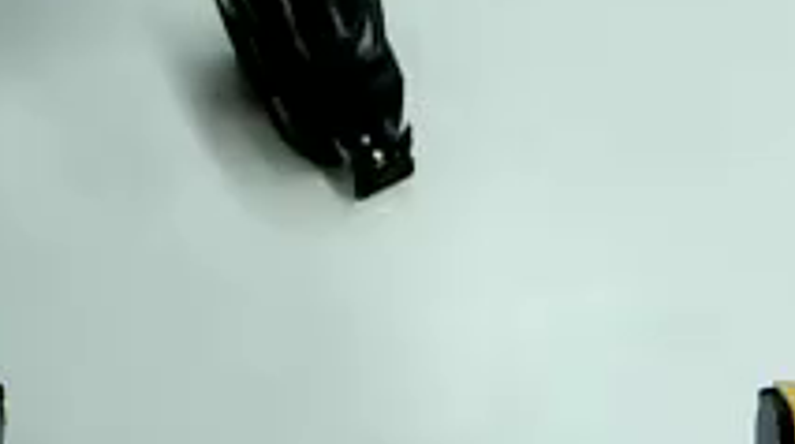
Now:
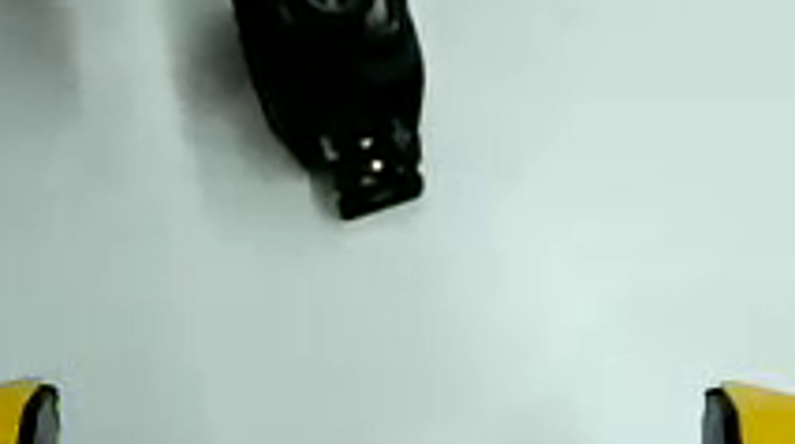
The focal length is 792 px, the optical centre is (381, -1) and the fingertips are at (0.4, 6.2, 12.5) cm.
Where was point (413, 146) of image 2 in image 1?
[404, 135]
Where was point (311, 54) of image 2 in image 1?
[323, 74]
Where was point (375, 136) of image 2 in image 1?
[371, 133]
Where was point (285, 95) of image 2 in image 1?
[301, 110]
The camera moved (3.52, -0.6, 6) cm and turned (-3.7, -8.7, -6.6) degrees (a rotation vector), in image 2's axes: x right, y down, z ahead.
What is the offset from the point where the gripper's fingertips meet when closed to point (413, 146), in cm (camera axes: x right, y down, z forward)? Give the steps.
In image 1: (404, 135)
Lens distortion: small
Without the rotation = (404, 135) rotated by (3.7, 8.7, 6.6) degrees = (512, 93)
Parallax in x = 512 - 413 = 99 px
Pixels from centre = 512 - 381 = 131 px
Depth = (focal length * move right - pixels from centre * move ahead) / parallax = (792 * 3.52 - 131 * 6) / 99 = (2787.84 - 786) / 99 = 2001.84 / 99 = 20.2 cm
Right of the camera = (x - centre x) * depth / focal length = (413 - 381) * 20.2 / 792 = 0.8 cm
Down from the camera = (y - centre y) * depth / focal length = (146 - (-1)) * 20.2 / 792 = 3.7 cm
Offset = (right, down, depth) - fingertips = (0.8, 3.7, 20.2) - (0.4, 6.2, 12.5) = (0.4, -2.5, 7.7) cm
Between the fingers? no
